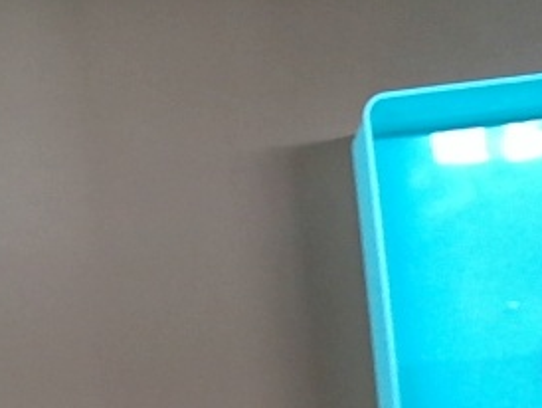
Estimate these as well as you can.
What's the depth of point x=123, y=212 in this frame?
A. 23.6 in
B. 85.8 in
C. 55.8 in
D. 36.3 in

A. 23.6 in

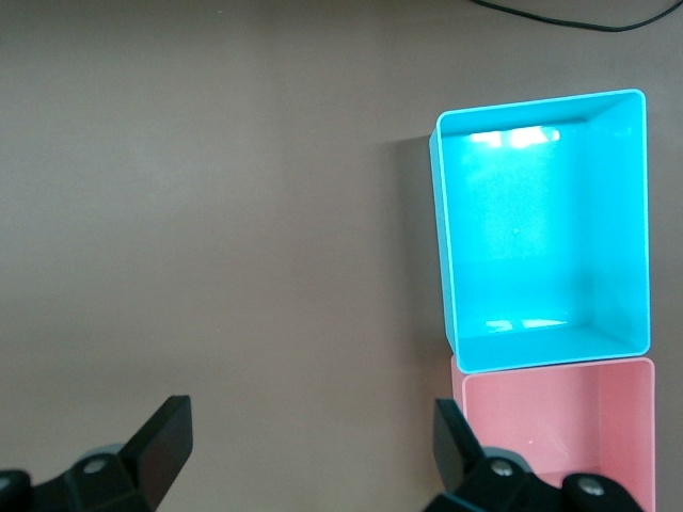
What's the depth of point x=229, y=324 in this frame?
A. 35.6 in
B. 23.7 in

B. 23.7 in

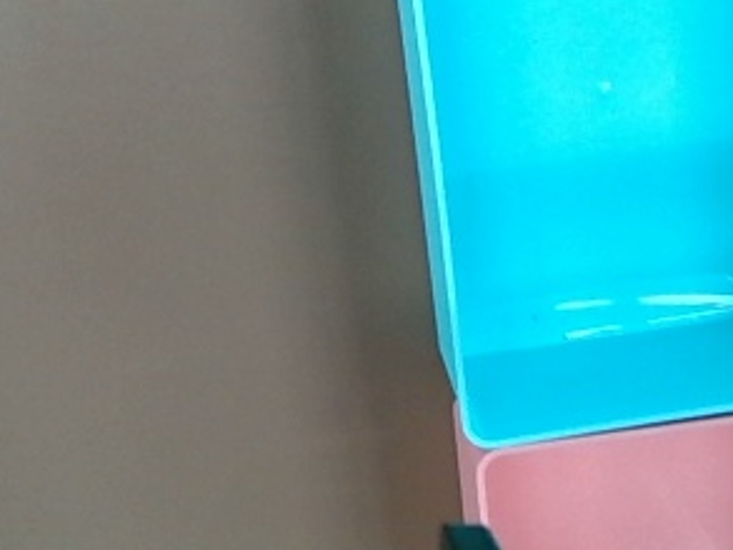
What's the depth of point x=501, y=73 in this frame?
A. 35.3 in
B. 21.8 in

B. 21.8 in

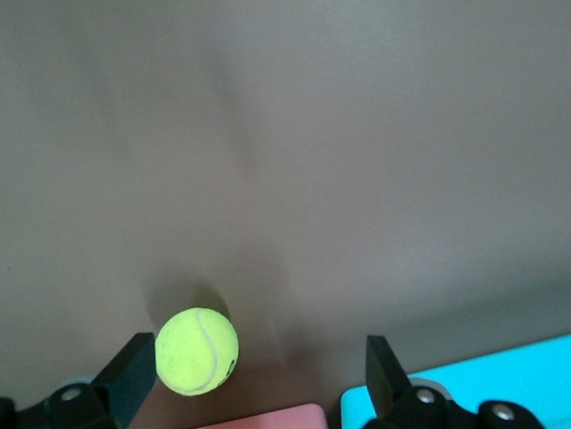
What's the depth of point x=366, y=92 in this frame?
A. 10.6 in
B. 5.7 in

A. 10.6 in

